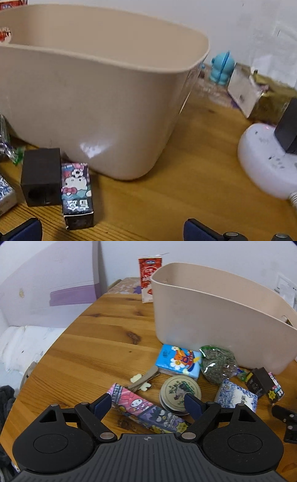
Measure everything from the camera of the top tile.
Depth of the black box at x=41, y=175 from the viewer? Somewhere near 159mm.
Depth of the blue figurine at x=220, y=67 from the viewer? Somewhere near 441mm.
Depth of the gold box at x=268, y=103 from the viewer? Somewhere near 352mm.
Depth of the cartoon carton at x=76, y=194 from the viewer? Somewhere near 161mm.
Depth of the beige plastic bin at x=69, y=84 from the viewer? Somewhere near 146mm.
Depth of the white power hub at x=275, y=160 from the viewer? Somewhere near 245mm.
